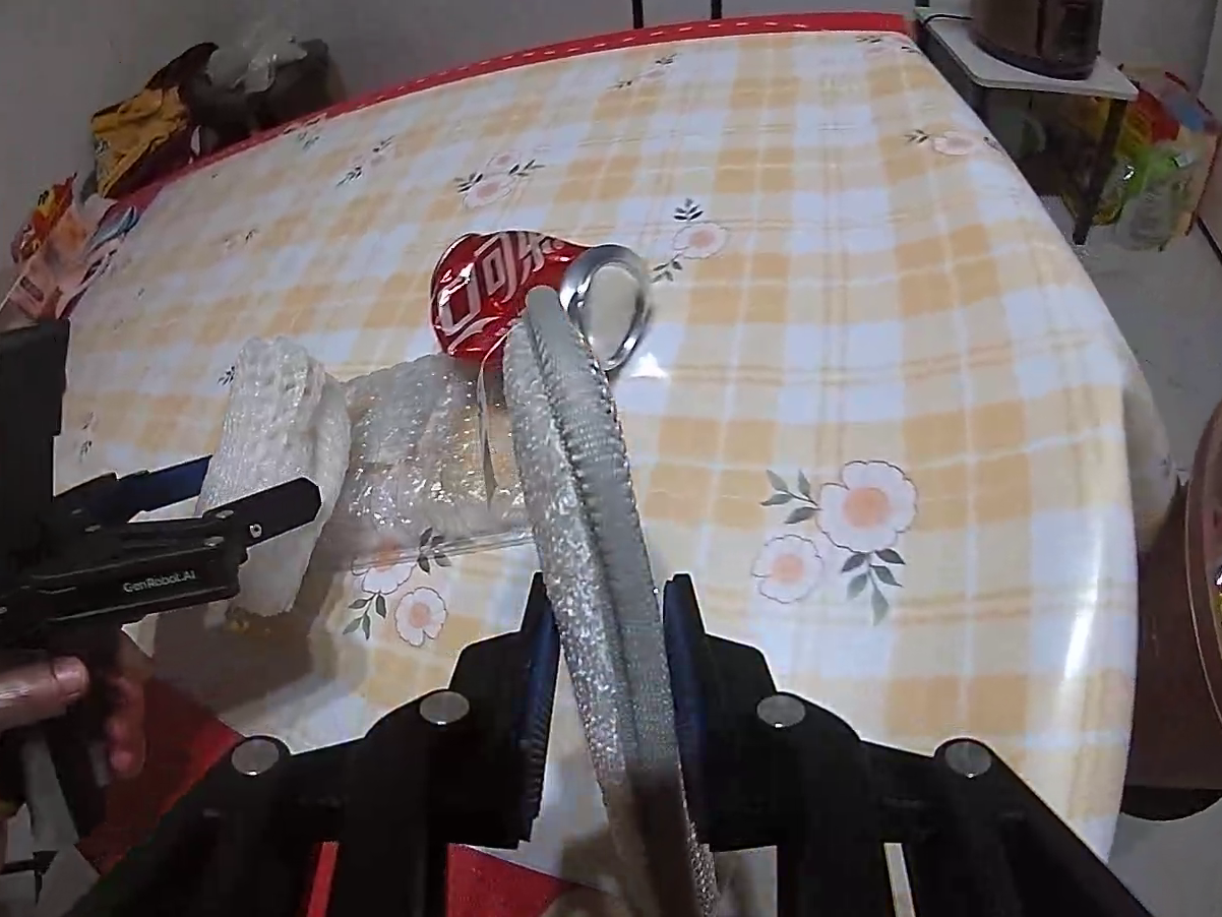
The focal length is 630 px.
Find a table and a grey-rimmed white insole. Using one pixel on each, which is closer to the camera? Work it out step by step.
Table: at (915, 263), depth: about 27.0 cm
Grey-rimmed white insole: at (600, 568), depth: about 9.4 cm
Comparison: 9.4 < 27.0
Closer: grey-rimmed white insole
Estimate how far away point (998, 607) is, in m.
0.172
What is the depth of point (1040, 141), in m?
1.063
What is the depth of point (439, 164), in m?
0.474
